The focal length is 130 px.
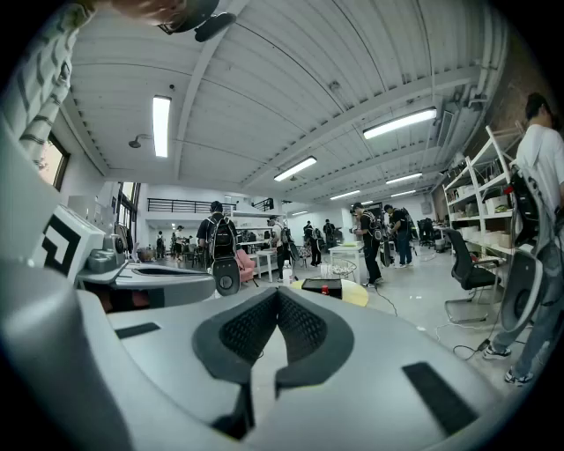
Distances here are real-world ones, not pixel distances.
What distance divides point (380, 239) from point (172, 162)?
440.6 centimetres

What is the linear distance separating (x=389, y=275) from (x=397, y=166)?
10.552 ft

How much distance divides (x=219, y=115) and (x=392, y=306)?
370.4 centimetres

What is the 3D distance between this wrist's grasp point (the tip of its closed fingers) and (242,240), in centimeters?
354.2

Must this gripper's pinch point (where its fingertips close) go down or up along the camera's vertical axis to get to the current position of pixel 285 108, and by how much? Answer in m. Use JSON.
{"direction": "up", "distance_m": 1.703}

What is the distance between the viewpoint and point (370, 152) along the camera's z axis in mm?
2656

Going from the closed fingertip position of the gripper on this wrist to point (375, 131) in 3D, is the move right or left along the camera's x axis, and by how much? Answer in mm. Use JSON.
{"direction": "right", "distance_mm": 1432}

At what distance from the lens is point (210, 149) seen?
2243 mm

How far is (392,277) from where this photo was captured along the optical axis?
7.168 feet

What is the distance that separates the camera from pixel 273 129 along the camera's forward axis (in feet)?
6.44

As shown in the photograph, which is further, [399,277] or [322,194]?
[322,194]

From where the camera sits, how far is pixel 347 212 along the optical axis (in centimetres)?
478.9

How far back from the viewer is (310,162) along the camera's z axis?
2.47 metres

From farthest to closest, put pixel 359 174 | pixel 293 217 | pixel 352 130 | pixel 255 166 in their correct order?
pixel 293 217
pixel 359 174
pixel 255 166
pixel 352 130

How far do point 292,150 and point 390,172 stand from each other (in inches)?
144.47

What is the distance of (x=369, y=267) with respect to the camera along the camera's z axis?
209.1cm

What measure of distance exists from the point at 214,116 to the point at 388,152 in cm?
381.4

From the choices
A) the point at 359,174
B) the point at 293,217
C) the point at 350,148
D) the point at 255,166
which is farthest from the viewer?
the point at 293,217

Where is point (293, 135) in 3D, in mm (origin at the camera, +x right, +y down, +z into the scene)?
(217, -1598, 2142)

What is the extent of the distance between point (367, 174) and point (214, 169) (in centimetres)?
459.8

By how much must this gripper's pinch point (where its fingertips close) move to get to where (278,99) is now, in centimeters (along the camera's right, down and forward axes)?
(-2.2, -171.5, 129.9)

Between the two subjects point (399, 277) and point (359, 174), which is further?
point (359, 174)

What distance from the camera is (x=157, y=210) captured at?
4.61 metres

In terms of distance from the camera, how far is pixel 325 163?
3211 mm

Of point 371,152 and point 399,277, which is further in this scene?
point 371,152

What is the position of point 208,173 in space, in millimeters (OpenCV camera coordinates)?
(-1909, -1323, 3118)

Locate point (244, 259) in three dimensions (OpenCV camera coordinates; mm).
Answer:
(-847, 839, 2962)
